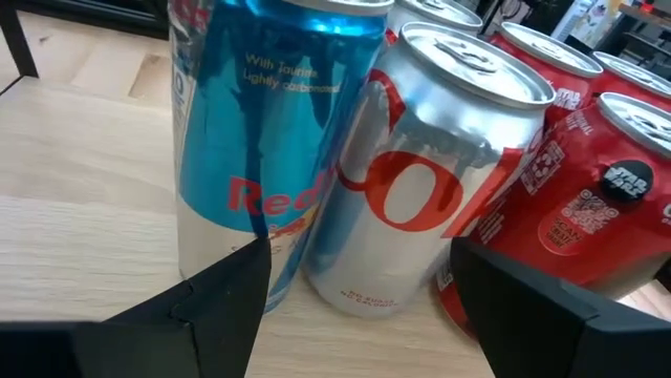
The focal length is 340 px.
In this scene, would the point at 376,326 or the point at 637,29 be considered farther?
the point at 637,29

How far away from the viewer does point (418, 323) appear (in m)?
0.183

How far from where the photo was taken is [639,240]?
122mm

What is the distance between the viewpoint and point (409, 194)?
0.117m

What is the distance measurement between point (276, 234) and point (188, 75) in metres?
0.058

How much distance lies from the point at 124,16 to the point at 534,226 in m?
0.452

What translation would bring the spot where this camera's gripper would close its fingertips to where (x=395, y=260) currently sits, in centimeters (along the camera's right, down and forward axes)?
(1.5, 1.0, 2.9)

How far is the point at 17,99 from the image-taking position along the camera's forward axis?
21.3cm

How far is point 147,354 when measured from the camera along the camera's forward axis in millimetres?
47

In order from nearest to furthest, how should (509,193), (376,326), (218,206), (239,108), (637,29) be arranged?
(239,108) → (218,206) → (509,193) → (376,326) → (637,29)

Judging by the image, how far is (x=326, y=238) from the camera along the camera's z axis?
0.149 m

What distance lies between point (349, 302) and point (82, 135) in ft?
0.629

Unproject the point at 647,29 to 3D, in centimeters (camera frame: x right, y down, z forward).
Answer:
(288.7, -147.8, 310.9)

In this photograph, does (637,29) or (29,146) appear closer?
(29,146)

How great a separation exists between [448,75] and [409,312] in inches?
5.23

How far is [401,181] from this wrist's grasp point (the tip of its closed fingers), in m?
0.026

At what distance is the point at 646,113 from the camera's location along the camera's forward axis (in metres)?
0.133

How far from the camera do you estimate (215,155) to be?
96mm

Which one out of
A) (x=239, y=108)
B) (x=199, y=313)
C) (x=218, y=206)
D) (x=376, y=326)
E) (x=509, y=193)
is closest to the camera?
(x=199, y=313)

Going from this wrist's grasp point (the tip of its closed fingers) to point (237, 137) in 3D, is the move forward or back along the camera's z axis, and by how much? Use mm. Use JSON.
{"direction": "back", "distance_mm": 19}

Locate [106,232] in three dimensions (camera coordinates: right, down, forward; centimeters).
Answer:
(-11.8, 2.2, 17.5)

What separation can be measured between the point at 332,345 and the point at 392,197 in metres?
0.088

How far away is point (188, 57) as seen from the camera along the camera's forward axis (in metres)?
0.082

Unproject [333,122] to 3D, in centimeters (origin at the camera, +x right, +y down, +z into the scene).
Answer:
(0.0, -1.9, 9.6)

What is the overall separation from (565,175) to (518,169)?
0.027m

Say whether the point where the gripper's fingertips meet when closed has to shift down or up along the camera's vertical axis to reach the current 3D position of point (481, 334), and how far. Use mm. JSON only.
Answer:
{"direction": "down", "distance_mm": 19}

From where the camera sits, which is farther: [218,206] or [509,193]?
[509,193]
